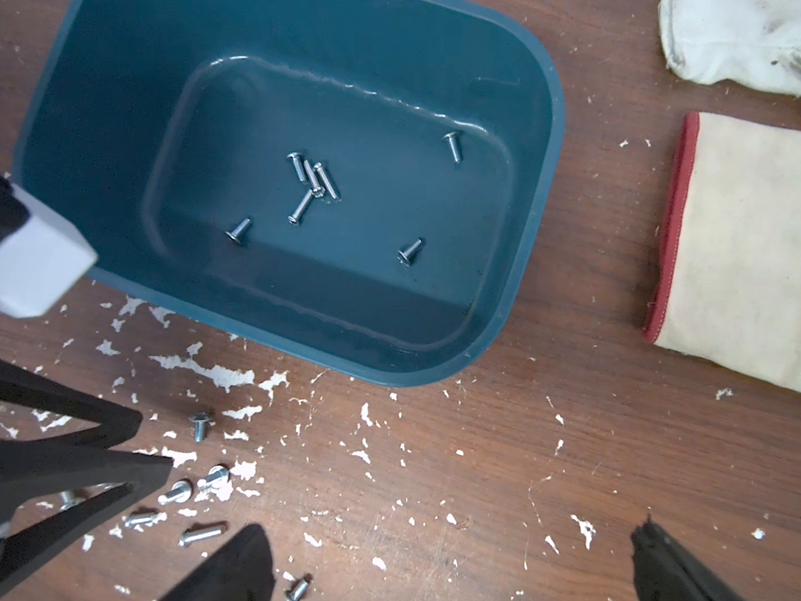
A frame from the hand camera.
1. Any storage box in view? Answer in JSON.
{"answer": true}
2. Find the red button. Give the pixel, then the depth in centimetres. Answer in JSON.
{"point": null, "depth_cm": null}
